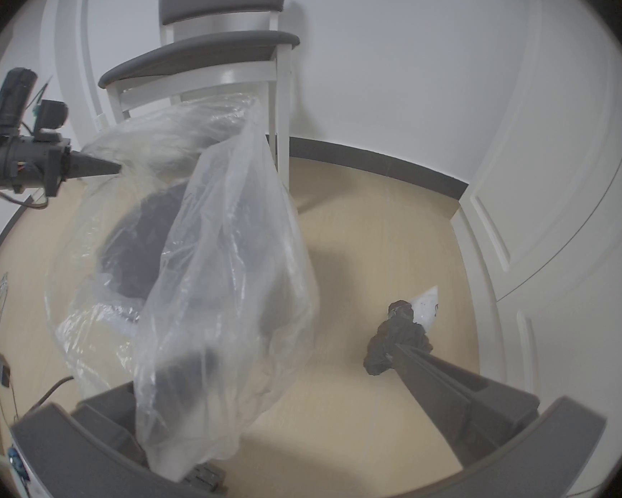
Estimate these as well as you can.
### What's the depth of the spot at pixel 428,216 in this frame?
1: 62.6 cm
2: 7.3 cm
3: 30.6 cm
4: 14.9 cm
1: 62.6 cm

### From this vantage point, how far off is the spot at pixel 370,412?
1: 25.1 cm
2: 51.7 cm
1: 25.1 cm

### Pick the farther one: the spot at pixel 355,415 or the spot at pixel 349,261.
1: the spot at pixel 349,261
2: the spot at pixel 355,415
1: the spot at pixel 349,261

### Range to the spot at pixel 405,394?
1: 26.9 cm
2: 52.8 cm
1: 26.9 cm

